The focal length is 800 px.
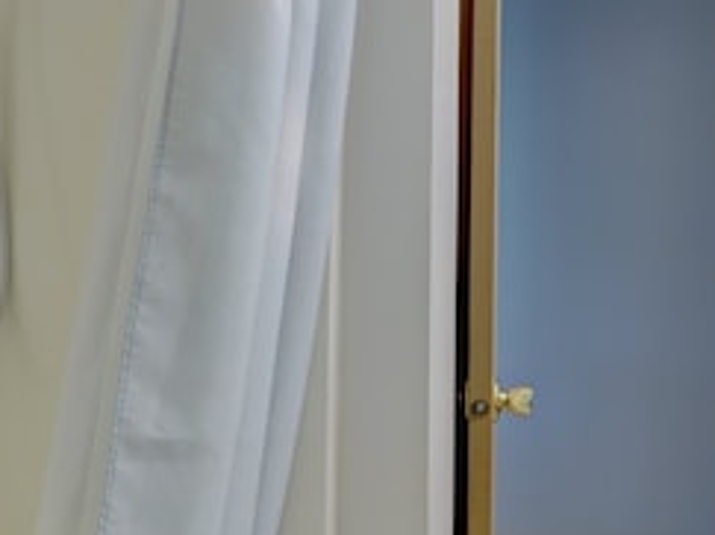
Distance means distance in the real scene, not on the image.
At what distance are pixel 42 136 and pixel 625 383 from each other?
7.79 ft

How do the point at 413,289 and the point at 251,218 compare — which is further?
the point at 413,289

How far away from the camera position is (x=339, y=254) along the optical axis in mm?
874

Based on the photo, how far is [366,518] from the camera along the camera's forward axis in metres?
0.88

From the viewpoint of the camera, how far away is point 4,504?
3.27 ft

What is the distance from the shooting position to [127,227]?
0.74 m

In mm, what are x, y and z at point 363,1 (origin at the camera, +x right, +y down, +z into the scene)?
(13, -288, 875)

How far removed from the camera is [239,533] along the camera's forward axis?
79cm

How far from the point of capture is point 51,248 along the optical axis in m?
0.96

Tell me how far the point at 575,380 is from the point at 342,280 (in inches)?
87.7

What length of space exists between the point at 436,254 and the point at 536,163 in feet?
6.95

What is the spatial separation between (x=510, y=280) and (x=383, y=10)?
2.17 m

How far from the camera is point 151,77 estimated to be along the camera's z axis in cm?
73

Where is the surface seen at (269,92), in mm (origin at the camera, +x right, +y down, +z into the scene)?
(-66, -149, 708)

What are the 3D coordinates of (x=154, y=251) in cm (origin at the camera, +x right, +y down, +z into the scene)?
(-15, -2, 72)

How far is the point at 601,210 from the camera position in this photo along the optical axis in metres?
2.84

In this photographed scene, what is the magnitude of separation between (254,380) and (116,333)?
0.12 m

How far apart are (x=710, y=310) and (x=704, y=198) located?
0.42 m

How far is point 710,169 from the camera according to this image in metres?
2.71
